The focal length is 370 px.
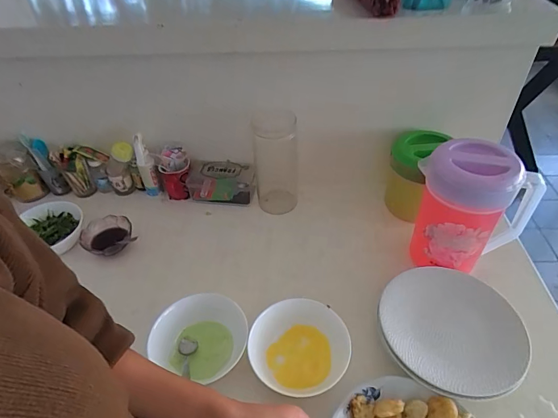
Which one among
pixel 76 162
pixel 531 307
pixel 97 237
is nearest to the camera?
pixel 531 307

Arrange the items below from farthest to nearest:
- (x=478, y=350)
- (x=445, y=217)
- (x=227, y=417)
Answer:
(x=445, y=217) > (x=478, y=350) > (x=227, y=417)

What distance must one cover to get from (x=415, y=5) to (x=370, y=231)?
0.44m

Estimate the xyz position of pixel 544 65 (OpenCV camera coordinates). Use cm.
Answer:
(130.0, -70.2, 179.9)

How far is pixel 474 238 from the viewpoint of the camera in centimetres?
58.5

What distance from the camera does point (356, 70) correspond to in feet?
2.50

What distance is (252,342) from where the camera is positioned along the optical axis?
54.9cm

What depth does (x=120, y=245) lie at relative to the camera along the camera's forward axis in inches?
28.10

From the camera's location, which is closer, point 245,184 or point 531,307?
point 531,307

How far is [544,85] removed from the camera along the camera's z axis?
1889mm

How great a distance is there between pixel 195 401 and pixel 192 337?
0.22 meters

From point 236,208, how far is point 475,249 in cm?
48.7

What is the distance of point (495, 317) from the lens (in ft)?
1.78

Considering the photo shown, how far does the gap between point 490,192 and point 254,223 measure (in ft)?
1.50

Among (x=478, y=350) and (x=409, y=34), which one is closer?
(x=478, y=350)

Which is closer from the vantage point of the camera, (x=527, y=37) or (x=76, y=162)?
(x=527, y=37)

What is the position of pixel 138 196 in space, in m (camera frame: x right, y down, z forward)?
(-0.338, -0.029, 0.886)

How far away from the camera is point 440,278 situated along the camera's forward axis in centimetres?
60.5

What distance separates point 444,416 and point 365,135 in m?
0.56

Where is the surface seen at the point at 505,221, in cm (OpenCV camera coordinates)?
(39.4, 2.1, 63.9)

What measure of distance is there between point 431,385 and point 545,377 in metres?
0.20

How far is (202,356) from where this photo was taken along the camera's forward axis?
57.1 cm

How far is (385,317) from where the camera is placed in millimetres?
563
